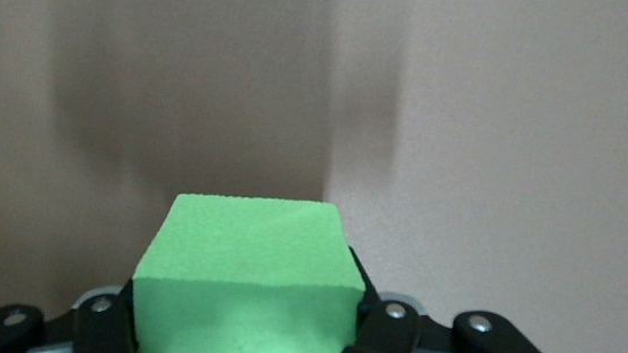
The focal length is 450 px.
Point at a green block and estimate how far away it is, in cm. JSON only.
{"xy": [250, 284], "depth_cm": 11.2}
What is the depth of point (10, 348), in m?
0.102
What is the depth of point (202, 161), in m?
0.193
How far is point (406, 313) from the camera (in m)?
0.111
